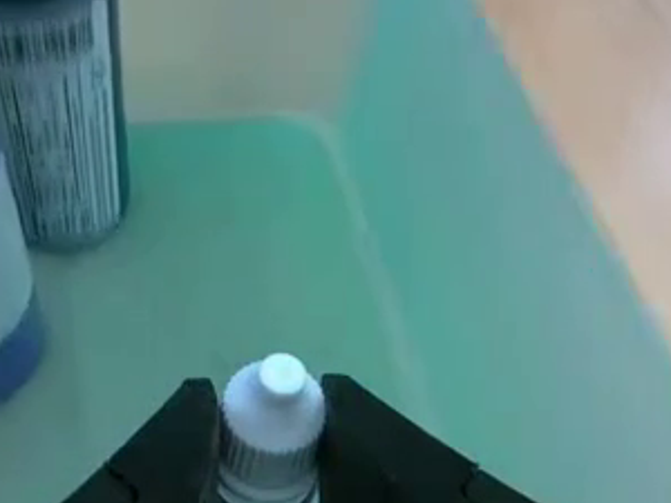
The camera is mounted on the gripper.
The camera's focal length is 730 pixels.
the surface at 631,354 → the white-capped food coloring bottle located at 269,461 length (inches) ... 4.8
straight-line distance the surface at 21,345 to the surface at 224,242 (inches) ... 2.4
camera depth of the white-capped food coloring bottle located at 269,461 (inches) ... 3.8
the surface at 282,466 camera depth (inches) ... 3.8
depth reading for the surface at 21,345 (inches) ... 5.5
farther item, the surface at 631,354 vs the surface at 575,492 ... surface at 631,354
distance from the surface at 39,238 to the surface at 575,492 (inches) ... 5.3
